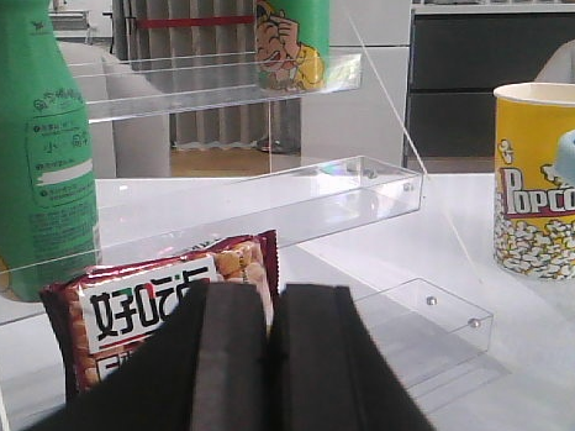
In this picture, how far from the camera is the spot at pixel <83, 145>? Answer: The spot at pixel <83, 145> appears at a camera distance of 34.7 centimeters.
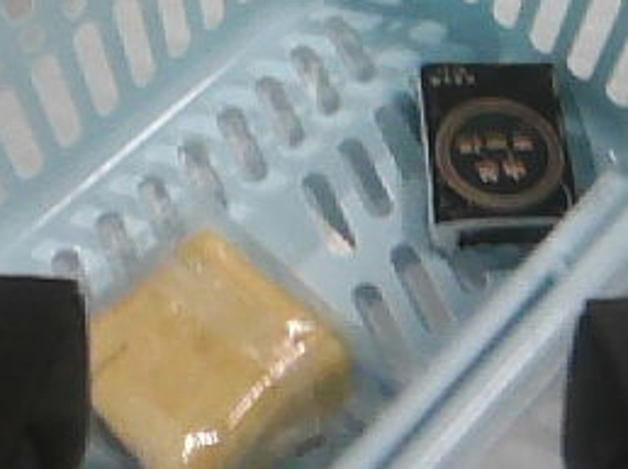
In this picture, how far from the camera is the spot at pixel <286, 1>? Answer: The spot at pixel <286, 1> appears at a camera distance of 50.3 centimeters.
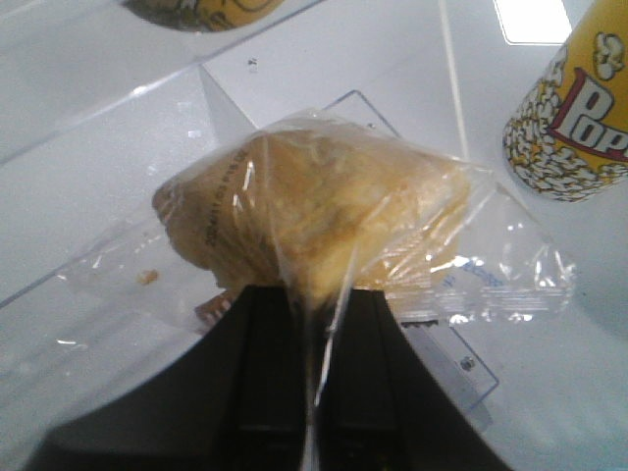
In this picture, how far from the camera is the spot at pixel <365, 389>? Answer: The spot at pixel <365, 389> appears at a camera distance of 7.9 centimeters.
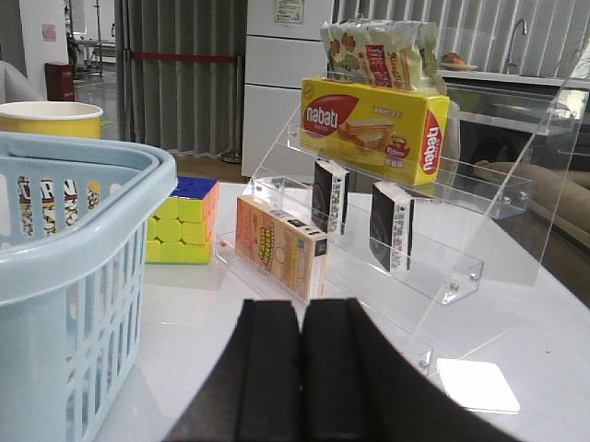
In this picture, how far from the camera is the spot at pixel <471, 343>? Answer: The spot at pixel <471, 343> appears at a camera distance of 46.7 centimeters.
